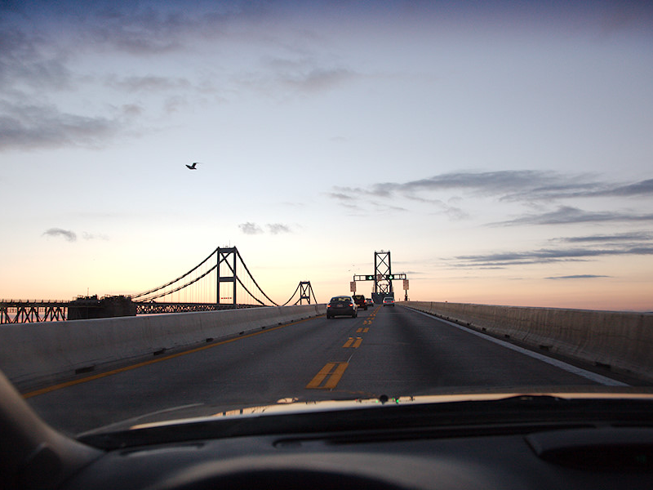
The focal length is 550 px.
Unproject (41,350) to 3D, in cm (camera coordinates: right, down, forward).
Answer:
(-440, 163, 848)

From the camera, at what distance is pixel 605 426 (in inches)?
87.1

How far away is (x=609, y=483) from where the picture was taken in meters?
1.88

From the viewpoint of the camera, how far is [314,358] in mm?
10984

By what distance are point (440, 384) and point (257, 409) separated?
517cm

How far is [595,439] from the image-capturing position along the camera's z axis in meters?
2.03

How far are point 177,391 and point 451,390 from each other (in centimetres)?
462

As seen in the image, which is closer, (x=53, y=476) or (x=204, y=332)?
(x=53, y=476)

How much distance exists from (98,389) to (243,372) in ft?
7.68

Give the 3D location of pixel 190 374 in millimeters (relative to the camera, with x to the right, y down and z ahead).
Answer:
(-2170, 2069, 8788)

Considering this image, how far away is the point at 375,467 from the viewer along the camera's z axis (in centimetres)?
190

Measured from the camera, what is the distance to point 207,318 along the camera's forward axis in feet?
55.8

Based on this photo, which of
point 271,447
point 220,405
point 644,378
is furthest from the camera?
point 644,378

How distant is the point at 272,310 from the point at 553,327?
17.3 m

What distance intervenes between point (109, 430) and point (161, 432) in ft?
0.89

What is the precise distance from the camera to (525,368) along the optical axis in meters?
9.12

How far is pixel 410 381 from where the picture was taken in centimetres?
776

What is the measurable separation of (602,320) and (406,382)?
4166mm

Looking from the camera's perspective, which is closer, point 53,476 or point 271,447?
point 53,476

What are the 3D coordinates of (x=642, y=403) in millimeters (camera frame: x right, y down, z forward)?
(1448, 724, 2519)

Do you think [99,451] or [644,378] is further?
[644,378]

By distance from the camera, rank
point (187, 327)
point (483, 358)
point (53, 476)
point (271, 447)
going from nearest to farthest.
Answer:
point (53, 476) → point (271, 447) → point (483, 358) → point (187, 327)

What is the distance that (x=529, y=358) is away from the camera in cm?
1056
